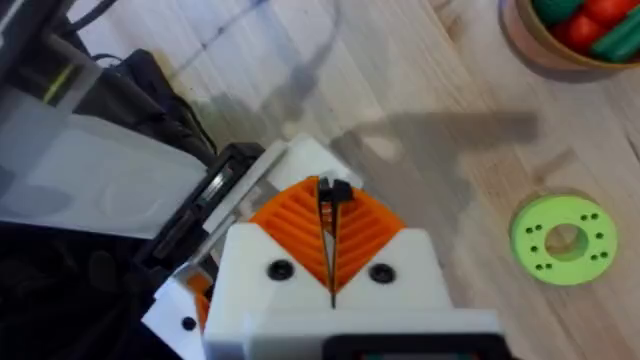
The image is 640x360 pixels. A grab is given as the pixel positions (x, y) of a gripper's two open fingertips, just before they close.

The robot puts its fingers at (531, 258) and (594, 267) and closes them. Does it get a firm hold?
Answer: No

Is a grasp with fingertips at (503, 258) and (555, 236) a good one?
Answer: Yes

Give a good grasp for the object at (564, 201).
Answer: [[520, 275], [555, 238]]

